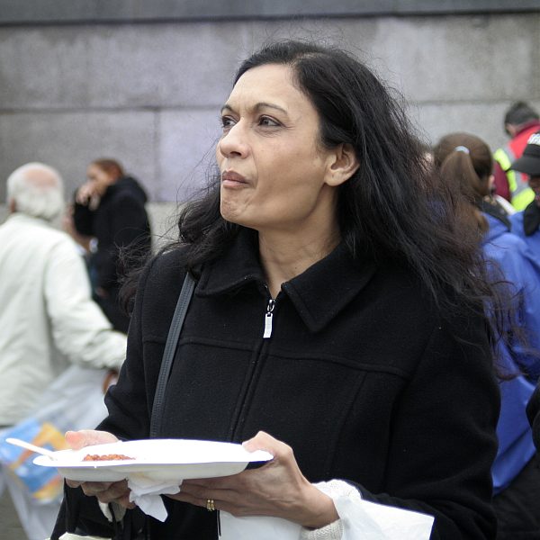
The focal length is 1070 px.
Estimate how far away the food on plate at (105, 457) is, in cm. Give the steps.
Opposite edges: (83, 459), (134, 458)
Physical size: about 9.8 cm
Apparent size = sqrt((134 - 83)^2 + (459 - 458)^2) = 51 px
Depth = focal length * physical size / apparent size = 1070 * 9.8 / 51 = 205.6 cm
